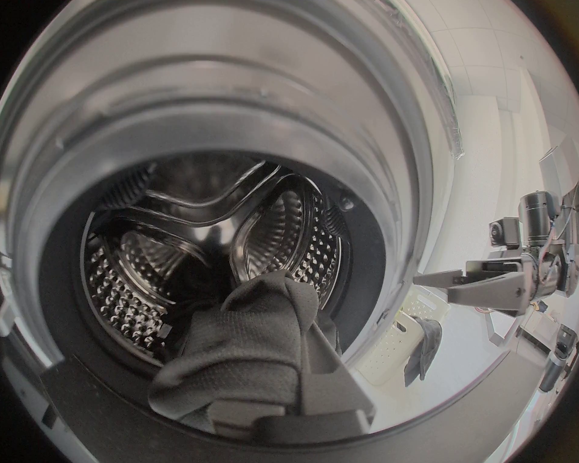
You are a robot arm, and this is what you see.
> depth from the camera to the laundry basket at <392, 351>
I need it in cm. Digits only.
39.3
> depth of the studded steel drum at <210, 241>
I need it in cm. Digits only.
32.3
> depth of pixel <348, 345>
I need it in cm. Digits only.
17.4
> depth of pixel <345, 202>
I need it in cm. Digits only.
9.3
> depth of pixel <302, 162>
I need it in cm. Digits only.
6.4
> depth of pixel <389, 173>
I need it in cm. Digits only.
9.8
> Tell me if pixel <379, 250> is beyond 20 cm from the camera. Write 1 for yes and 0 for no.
0
